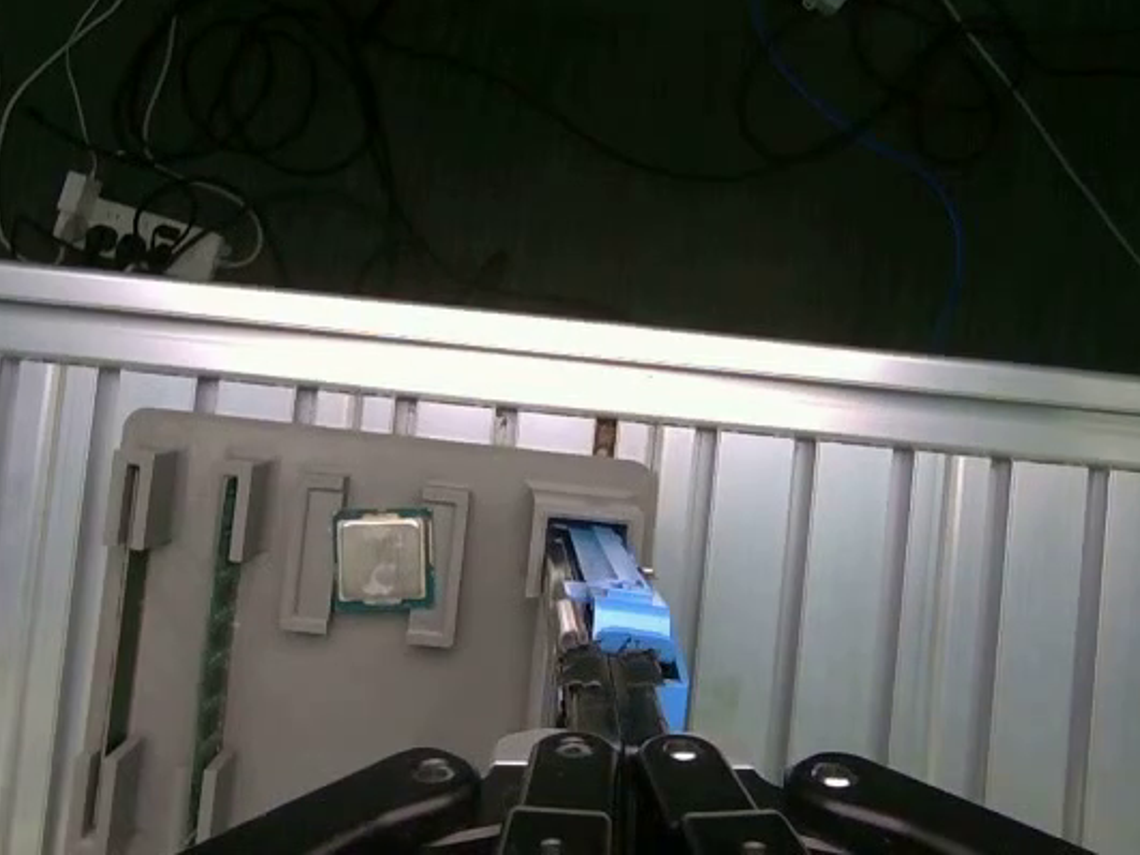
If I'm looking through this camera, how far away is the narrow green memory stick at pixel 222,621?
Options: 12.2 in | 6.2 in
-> 12.2 in
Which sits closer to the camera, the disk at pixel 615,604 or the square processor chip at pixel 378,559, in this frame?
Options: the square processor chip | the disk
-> the disk
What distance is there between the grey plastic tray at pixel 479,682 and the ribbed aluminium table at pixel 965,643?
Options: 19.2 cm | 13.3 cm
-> 19.2 cm
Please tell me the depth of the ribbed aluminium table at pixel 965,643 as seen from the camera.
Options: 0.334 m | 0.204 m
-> 0.334 m
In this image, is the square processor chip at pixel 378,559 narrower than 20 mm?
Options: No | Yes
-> No
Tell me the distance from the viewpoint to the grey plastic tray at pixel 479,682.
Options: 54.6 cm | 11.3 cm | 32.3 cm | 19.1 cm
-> 32.3 cm
